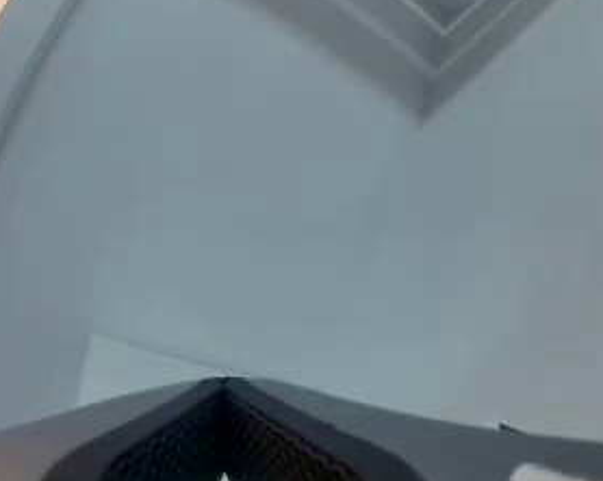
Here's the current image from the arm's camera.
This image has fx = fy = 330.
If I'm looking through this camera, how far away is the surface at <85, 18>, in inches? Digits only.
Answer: 19.1
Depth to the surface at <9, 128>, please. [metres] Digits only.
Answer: 0.449
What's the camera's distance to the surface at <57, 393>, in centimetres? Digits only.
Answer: 55.0
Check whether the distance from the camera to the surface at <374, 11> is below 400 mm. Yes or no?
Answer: no
